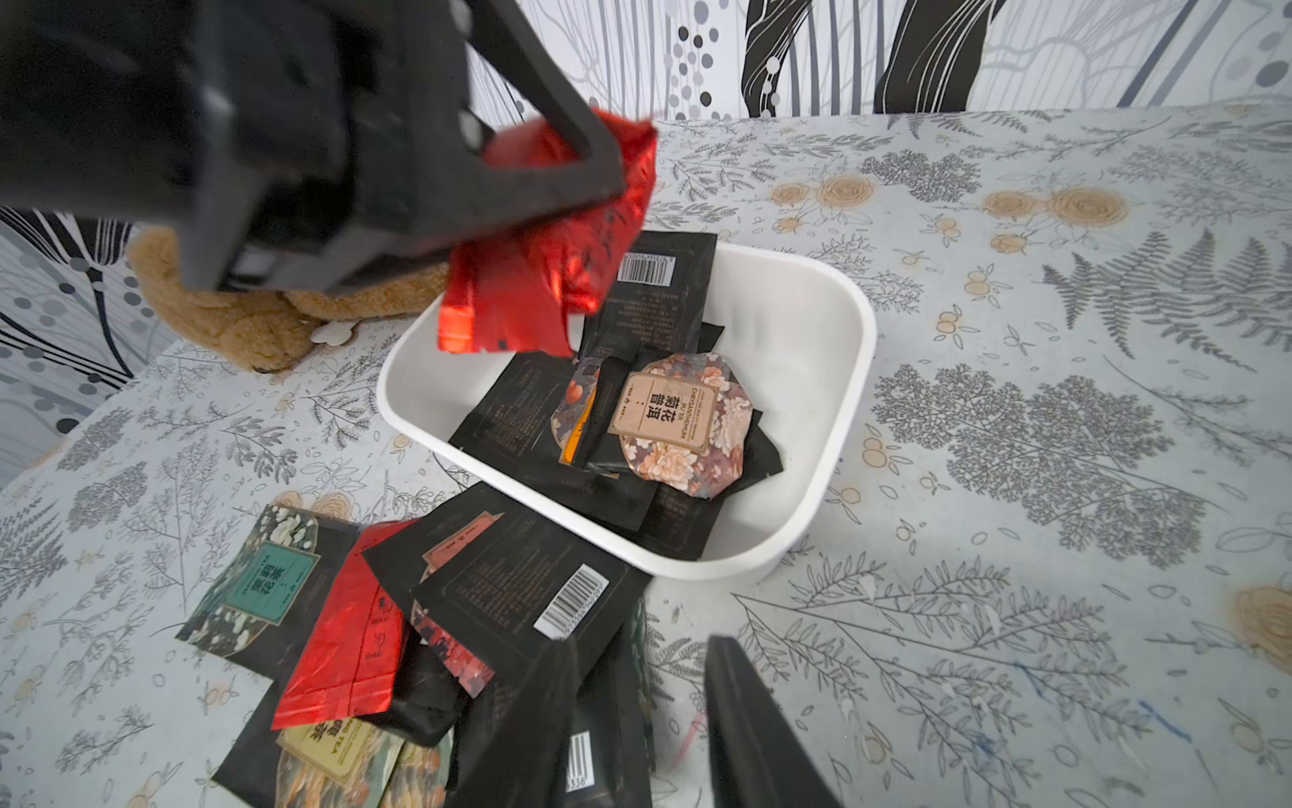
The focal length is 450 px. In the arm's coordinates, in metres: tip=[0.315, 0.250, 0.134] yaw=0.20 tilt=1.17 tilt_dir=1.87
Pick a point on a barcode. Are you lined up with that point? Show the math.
Barcode: at (572, 602)
Where the gripper would land if it went straight down: (708, 732)
Offset right in the picture ≈ -0.055 m
Offset up in the picture ≈ 0.045 m
Picture right, in the arm's axes = (cos(yaw), sin(yaw)) = (cos(0.20), sin(0.20)) = (0.980, 0.199)
Picture up, in the arm's axes = (-sin(yaw), cos(yaw)) = (-0.199, 0.980)
Move = offset right × picture right + offset up × picture up = -0.055 × (0.980, 0.199) + 0.045 × (-0.199, 0.980) = (-0.063, 0.033) m
Target = tip + move = (0.315, 0.250) + (-0.063, 0.033) = (0.252, 0.283) m
Length of the move = √((-0.063)² + 0.033²) = 0.071 m
Lined up (within 0.02 m)? 0.071 ≥ 0.02, so no
